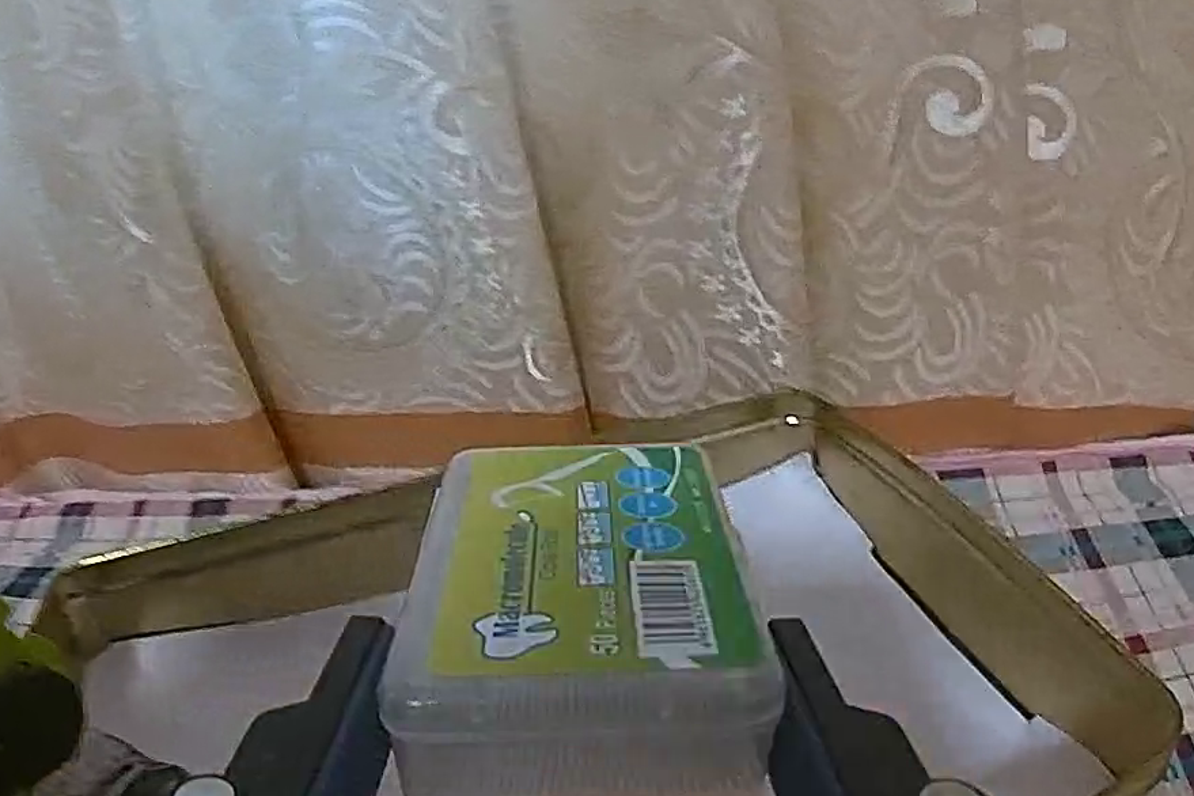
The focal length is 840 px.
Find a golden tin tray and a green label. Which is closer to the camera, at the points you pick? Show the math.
Golden tin tray: at (345, 549), depth ≈ 28.5 cm
Green label: at (587, 561), depth ≈ 12.1 cm
Depths: 12.1 < 28.5
Closer: green label
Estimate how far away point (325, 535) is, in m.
0.28
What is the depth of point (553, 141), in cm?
30.5
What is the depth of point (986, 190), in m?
0.28
